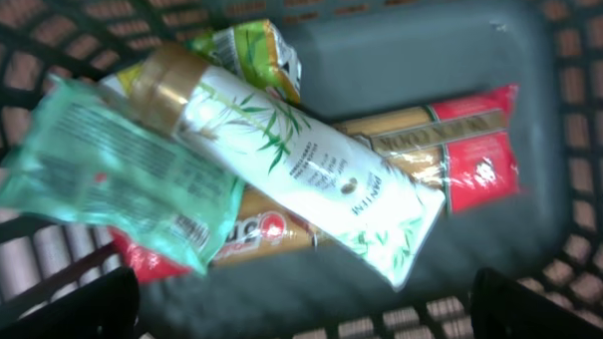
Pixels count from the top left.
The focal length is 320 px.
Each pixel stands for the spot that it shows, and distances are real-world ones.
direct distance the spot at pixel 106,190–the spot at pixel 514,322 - 7.2 inches
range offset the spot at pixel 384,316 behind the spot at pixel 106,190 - 3.0 inches
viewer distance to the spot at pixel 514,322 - 2.8 inches
